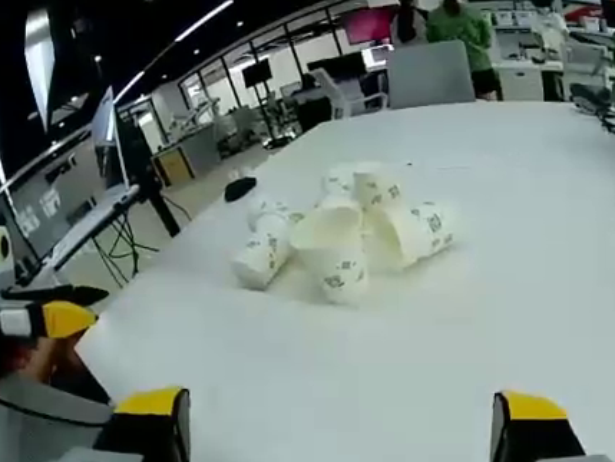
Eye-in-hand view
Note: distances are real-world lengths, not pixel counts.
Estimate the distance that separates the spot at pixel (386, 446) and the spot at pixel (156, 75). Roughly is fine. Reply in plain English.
Straight-line distance, the spot at pixel (386, 446) to the spot at pixel (156, 75): 699 centimetres.
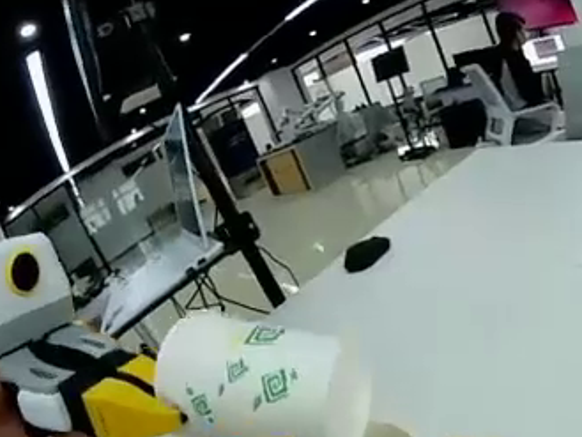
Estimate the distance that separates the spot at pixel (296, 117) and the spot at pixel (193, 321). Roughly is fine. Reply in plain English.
Straight-line distance, the spot at pixel (296, 117) to the spot at pixel (193, 321): 561 centimetres.
